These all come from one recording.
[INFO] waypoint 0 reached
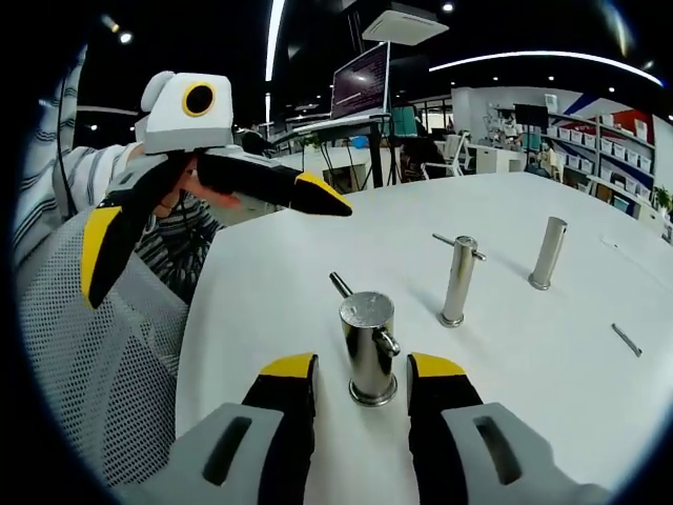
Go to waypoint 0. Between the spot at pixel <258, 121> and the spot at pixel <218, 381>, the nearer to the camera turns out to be the spot at pixel <218, 381>.
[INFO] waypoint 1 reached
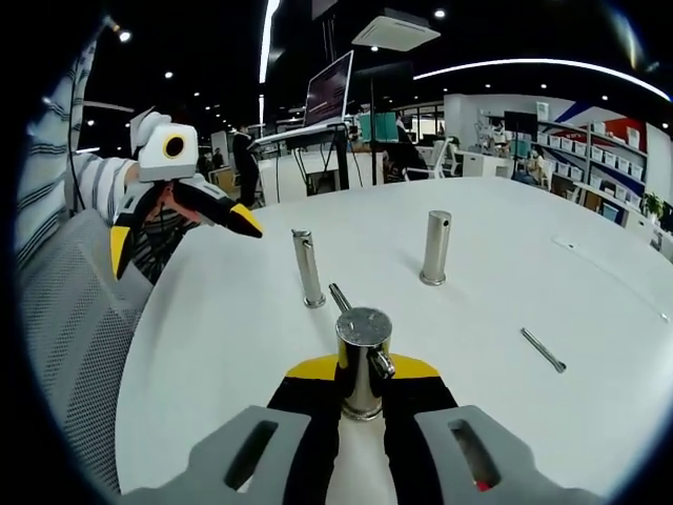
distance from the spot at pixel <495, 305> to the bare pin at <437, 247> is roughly 3 in
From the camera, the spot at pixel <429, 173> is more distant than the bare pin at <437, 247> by 67 in.
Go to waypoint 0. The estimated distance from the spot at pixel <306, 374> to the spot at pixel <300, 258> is 7 in.
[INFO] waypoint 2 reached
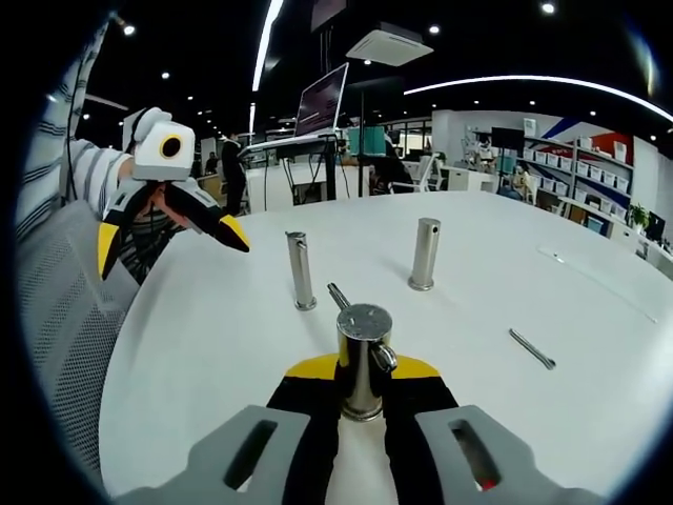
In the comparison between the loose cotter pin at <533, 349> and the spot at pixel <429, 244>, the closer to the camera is the loose cotter pin at <533, 349>.
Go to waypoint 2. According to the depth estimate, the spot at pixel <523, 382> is 4 in from the camera.
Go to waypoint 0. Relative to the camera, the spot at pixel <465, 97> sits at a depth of 163 in.
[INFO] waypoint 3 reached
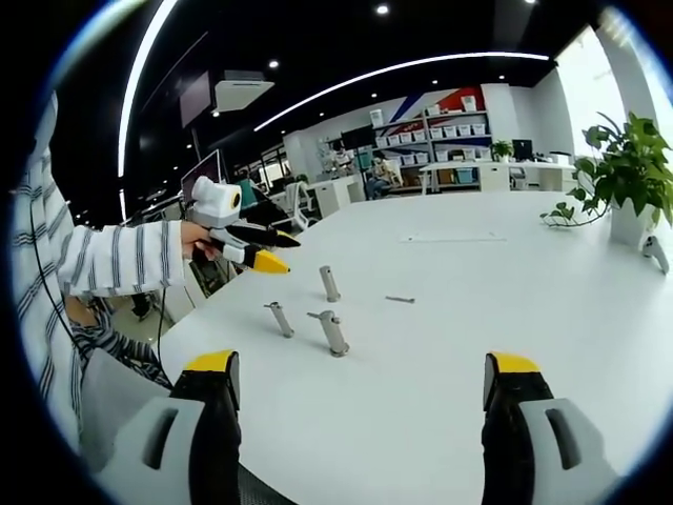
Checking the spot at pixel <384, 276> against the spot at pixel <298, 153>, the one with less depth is the spot at pixel <384, 276>.
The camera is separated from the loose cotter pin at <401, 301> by 14 in.
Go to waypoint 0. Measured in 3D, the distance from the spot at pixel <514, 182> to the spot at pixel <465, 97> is 230 in.
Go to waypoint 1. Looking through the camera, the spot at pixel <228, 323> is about 6 in away.
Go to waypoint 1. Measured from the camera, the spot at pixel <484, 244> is 10 in away.
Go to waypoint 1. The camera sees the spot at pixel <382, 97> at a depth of 58 in.
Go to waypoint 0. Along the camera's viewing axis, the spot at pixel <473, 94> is 156 in out.
